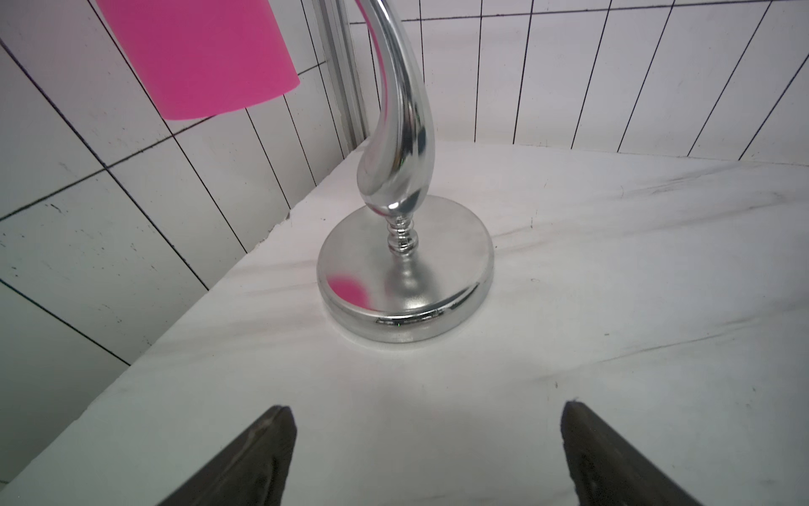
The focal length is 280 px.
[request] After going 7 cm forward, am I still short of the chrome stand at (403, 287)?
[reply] Yes.
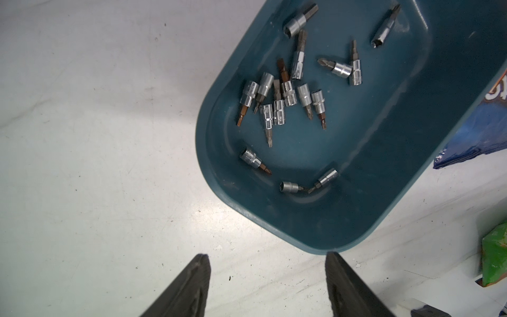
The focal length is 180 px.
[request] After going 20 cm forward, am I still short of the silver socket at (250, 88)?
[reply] No.
